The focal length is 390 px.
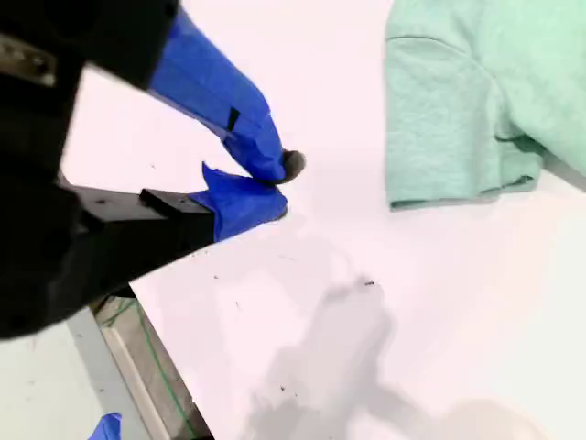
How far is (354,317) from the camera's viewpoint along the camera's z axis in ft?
0.67

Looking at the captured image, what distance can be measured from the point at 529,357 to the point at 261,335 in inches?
5.59

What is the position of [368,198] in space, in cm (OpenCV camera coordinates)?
(3.1, -0.8, 21.8)

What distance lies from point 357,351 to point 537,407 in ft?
0.26

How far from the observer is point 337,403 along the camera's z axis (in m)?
0.20

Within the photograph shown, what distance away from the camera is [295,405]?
0.21 m

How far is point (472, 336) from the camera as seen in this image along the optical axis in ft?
0.56

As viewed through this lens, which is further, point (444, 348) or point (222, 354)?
point (222, 354)

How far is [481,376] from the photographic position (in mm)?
164

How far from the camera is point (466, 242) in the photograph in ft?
0.59

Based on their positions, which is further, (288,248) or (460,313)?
(288,248)

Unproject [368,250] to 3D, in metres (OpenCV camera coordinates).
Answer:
(0.029, 0.023, 0.210)

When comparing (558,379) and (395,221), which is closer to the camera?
(558,379)

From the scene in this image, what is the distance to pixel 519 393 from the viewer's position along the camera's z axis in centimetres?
15.5

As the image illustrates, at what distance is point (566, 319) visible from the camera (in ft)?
0.50

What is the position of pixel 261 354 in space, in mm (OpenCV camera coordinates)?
(-31, 92, 233)

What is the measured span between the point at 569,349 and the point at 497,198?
7.0cm

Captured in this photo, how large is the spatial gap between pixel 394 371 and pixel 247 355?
0.313 ft

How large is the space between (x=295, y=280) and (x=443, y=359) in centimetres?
9.4

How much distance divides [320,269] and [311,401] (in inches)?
2.90

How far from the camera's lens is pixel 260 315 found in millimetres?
242
